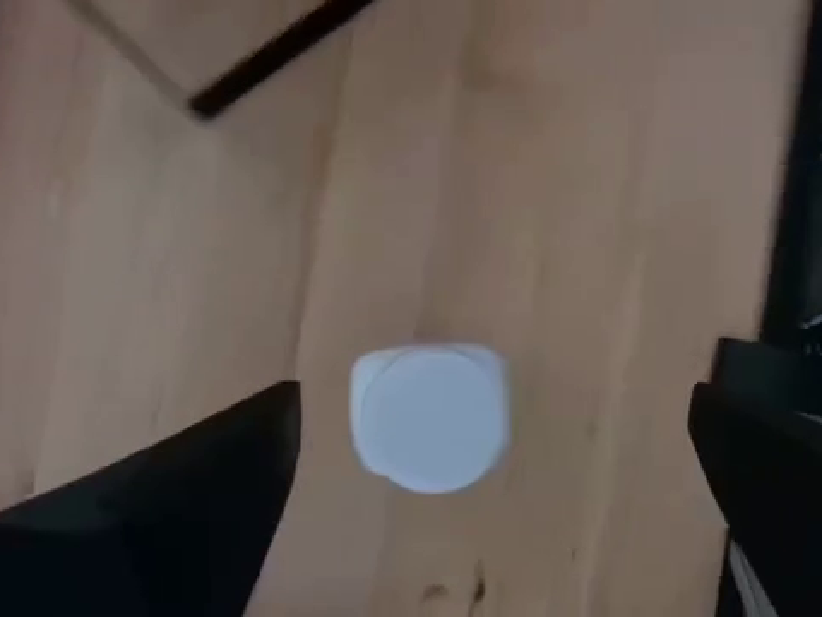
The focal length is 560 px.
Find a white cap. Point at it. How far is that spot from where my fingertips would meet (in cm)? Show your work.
Where the fingertips would meet: pixel (505, 410), depth ≈ 11.0 cm
White cap: pixel (428, 391), depth ≈ 14.9 cm
Ahead = object depth − fingertip depth = 14.9 − 11.0 = 3.9 cm
Right of the fingertips ≈ -1.7 cm
Down from the fingertips ≈ 0.2 cm
Straight-line distance = √(ahead² + right² + down²) = √(3.9² + (-1.7)² + 0.2²) = 4.3 cm
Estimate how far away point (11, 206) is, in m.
0.21
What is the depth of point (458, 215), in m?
0.23
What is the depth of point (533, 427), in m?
0.24
